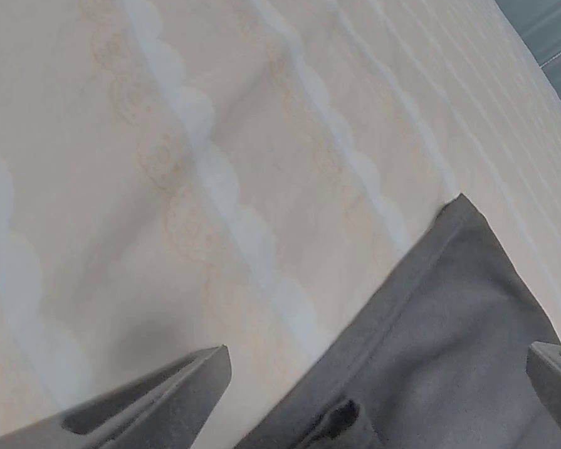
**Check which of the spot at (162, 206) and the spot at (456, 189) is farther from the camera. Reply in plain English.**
Between the spot at (456, 189) and the spot at (162, 206), the one that lies farther from the camera is the spot at (456, 189).

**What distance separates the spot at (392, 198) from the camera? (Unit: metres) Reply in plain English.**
In this image, the depth of the spot at (392, 198) is roughly 0.176 meters.

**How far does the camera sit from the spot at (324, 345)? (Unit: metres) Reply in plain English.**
The camera is separated from the spot at (324, 345) by 0.128 meters.

